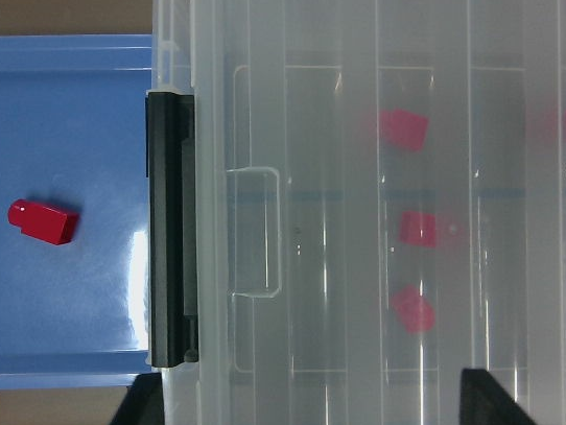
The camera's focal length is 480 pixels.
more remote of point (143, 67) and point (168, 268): point (143, 67)
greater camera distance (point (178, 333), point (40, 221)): point (40, 221)
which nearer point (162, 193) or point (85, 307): point (162, 193)
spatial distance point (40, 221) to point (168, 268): 20.8 cm
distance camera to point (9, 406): 47.3 cm
